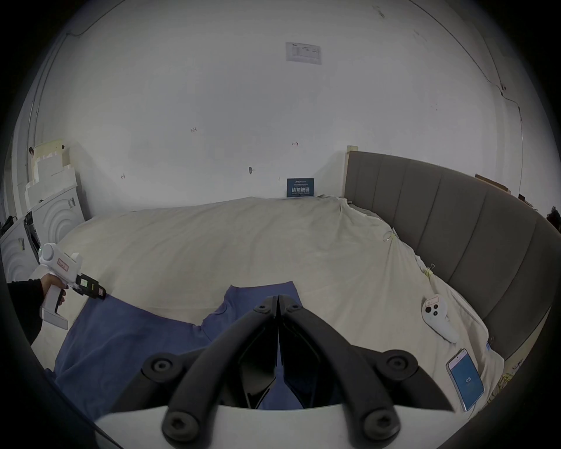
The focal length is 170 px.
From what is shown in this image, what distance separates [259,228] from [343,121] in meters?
0.859

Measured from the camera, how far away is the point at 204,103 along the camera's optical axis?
0.735 m

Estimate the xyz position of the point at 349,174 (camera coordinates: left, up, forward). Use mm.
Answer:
(-397, 290, 883)

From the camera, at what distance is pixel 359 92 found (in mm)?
784

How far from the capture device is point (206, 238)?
559mm

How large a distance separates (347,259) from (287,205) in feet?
1.579

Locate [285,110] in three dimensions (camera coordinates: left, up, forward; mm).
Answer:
(-28, 670, 820)

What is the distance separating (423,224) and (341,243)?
0.279m

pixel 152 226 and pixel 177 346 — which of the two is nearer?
pixel 177 346

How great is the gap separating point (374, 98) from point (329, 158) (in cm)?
58.3

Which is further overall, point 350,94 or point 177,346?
point 350,94

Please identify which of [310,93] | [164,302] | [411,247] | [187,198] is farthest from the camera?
[187,198]

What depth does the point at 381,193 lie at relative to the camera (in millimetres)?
605

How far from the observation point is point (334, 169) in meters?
1.010

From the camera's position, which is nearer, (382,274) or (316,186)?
(382,274)

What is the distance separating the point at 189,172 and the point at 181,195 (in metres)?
0.161

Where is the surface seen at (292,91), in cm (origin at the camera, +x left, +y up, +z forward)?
(-6.6, 78.3, 77.0)

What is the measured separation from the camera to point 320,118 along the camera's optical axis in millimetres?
858

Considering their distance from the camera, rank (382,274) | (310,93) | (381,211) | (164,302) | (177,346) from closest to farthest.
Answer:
(177,346) < (164,302) < (382,274) < (381,211) < (310,93)

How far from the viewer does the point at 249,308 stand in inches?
11.44

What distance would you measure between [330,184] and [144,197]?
131.2 centimetres

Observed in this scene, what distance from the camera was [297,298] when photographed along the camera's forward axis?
331 millimetres

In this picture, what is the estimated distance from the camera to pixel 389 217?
0.560 metres
